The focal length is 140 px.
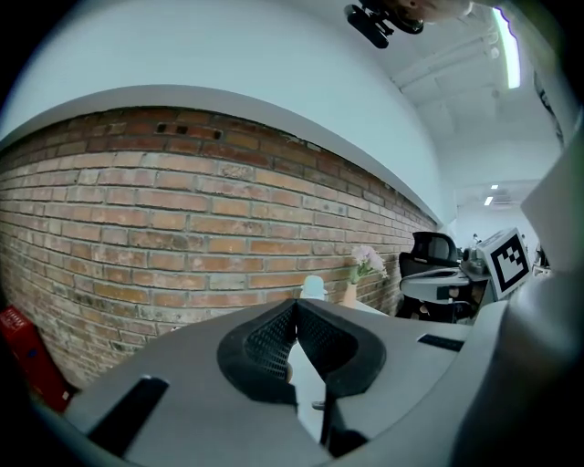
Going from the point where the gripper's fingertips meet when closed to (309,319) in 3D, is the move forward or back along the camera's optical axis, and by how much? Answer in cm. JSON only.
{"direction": "back", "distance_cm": 3.0}

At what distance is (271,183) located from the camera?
1.457ft

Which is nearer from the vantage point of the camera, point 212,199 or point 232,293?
point 212,199

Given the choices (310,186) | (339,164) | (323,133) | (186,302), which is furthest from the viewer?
(339,164)

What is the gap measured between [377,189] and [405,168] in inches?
8.39

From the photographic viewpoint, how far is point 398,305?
38.49 inches

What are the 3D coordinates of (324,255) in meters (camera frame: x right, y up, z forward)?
(0.130, -0.097, 0.552)

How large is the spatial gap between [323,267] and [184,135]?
0.687 metres

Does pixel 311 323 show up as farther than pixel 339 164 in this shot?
No

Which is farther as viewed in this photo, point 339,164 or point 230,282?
point 339,164

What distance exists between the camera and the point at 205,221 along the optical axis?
0.358 metres

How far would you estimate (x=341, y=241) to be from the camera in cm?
59.5

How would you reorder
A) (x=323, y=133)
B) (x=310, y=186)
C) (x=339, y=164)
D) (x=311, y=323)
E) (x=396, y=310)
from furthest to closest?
(x=396, y=310) → (x=339, y=164) → (x=310, y=186) → (x=323, y=133) → (x=311, y=323)

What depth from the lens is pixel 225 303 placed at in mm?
383

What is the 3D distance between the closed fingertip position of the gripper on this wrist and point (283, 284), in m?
0.387

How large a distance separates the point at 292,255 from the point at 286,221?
125 mm

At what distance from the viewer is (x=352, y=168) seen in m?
0.623

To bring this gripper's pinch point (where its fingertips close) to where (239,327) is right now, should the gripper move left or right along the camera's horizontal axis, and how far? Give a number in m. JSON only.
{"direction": "left", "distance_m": 0.035}

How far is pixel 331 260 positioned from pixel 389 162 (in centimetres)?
53.5

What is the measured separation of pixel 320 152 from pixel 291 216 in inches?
12.31

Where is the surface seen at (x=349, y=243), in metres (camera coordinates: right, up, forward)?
(0.264, -0.055, 0.618)

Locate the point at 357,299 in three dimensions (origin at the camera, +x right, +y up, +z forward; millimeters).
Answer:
(352, -368, 668)

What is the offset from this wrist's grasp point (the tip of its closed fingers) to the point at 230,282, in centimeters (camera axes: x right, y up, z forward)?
(-20.0, -10.1, 28.1)

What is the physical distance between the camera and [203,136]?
0.336 m

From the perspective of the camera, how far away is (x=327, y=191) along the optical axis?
552 mm

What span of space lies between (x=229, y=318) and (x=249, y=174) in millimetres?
428

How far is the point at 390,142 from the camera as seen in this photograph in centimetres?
52.7
